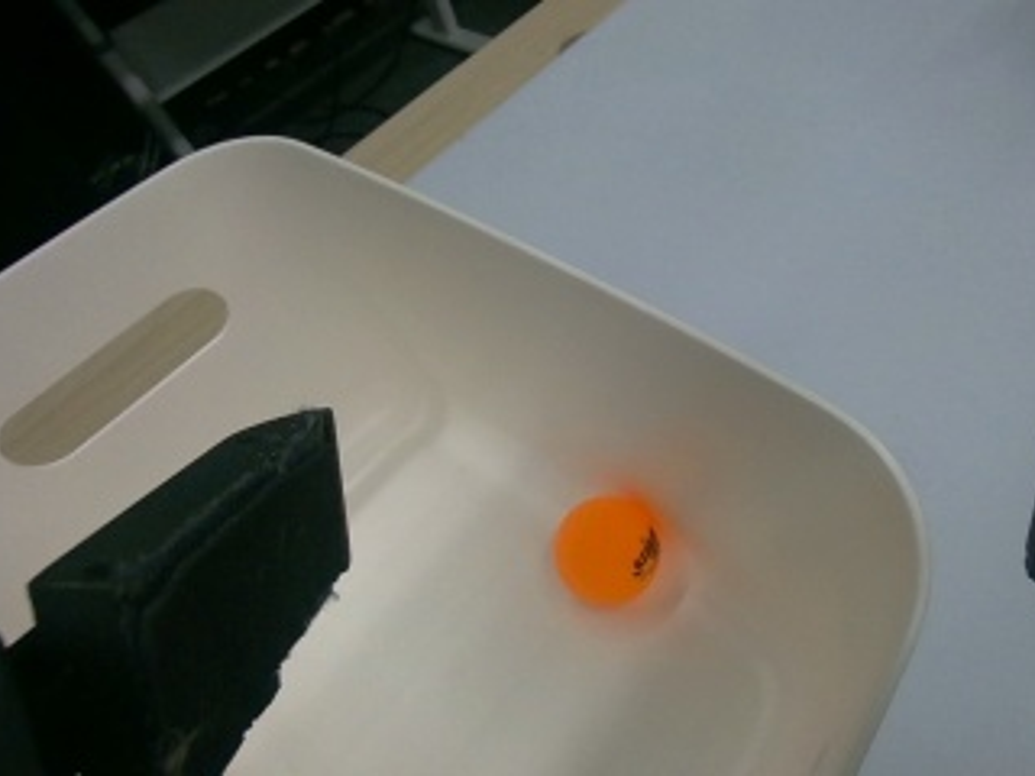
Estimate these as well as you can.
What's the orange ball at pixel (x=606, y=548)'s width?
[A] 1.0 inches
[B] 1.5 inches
[B] 1.5 inches
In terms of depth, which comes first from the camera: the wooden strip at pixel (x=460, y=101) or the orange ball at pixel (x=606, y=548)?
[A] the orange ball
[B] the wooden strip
[A] the orange ball
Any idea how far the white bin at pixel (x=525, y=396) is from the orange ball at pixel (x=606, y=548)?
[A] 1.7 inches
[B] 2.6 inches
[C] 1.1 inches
[B] 2.6 inches
